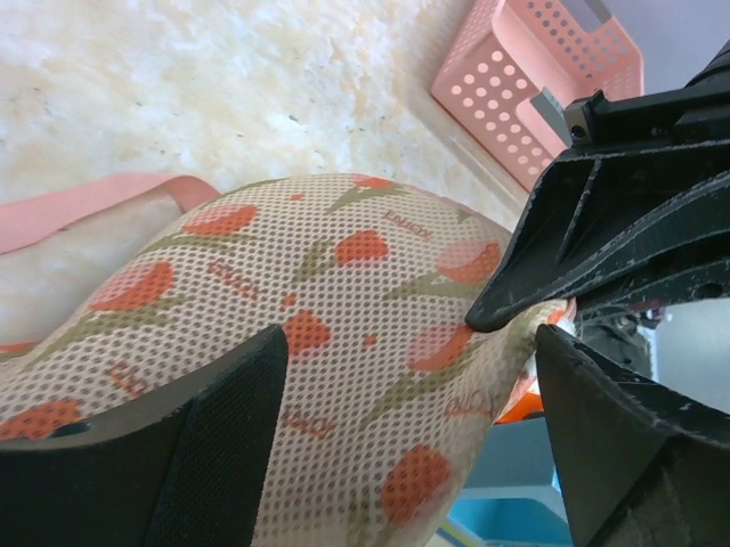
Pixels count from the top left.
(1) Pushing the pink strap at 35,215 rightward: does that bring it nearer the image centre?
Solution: Yes.
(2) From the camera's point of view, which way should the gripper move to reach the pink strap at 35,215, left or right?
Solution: Left.
